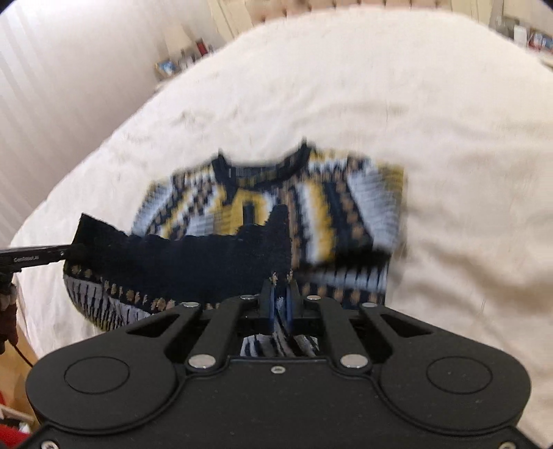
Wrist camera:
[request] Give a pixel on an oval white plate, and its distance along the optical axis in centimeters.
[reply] Can't see any oval white plate
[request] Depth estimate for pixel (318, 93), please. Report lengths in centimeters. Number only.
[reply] 49.8
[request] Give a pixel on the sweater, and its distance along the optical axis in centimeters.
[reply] (311, 200), 29.9 centimetres
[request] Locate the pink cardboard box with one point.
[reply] Not in frame
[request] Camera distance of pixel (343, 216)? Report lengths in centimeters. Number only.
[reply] 26.4
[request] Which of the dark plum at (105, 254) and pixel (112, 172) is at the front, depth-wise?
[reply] Can't see any dark plum
